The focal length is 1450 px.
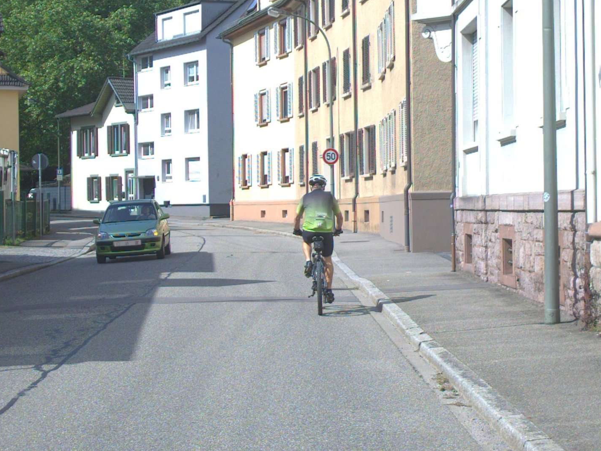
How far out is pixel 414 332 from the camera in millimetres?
15963

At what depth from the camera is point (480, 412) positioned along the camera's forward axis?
1030cm

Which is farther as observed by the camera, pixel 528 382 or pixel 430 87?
pixel 430 87

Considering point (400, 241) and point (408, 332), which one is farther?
point (400, 241)

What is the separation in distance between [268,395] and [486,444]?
2439 mm

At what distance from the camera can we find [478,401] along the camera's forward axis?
10714 mm

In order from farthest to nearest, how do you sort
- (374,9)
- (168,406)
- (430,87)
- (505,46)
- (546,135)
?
(374,9)
(430,87)
(505,46)
(546,135)
(168,406)

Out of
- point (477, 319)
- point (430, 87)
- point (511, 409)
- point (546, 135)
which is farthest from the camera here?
point (430, 87)

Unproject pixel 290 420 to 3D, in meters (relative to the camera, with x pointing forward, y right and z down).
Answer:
(9.96, -0.07, 1.33)

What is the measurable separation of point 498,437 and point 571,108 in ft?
26.0

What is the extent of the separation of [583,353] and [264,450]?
440 centimetres

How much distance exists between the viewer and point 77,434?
9344 mm

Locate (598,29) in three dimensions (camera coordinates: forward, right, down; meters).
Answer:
(13.97, 2.86, -1.86)

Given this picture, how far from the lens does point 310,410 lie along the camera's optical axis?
10.3m

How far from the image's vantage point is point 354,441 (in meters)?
9.12

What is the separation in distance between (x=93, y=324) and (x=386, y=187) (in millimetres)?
29639

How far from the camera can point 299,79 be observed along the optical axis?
63.8 meters

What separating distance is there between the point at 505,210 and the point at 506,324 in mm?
5559

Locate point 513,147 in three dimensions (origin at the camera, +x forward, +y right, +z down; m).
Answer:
(20.19, 2.95, -1.08)

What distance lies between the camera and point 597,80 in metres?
14.1

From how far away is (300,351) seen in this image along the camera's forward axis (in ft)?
46.4

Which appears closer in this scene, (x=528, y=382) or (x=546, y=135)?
(x=528, y=382)

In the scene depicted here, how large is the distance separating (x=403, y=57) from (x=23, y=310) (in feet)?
72.9
